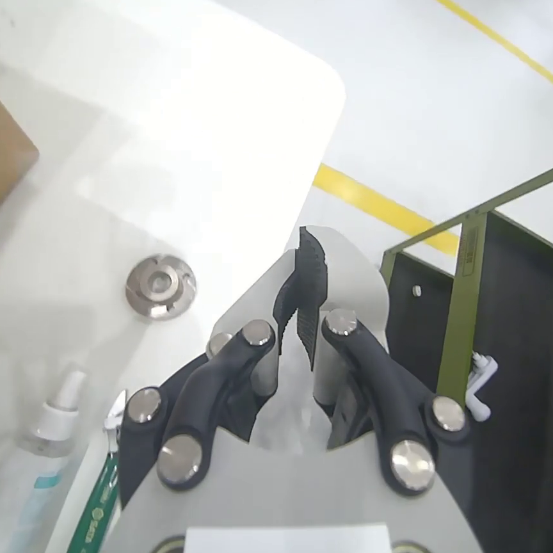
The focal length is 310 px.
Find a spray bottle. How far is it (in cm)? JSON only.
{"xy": [27, 489], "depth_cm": 18.2}
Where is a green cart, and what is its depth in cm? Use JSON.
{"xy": [544, 373], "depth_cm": 60.7}
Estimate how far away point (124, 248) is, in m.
0.270
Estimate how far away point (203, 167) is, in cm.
30.9
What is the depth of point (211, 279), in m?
0.282
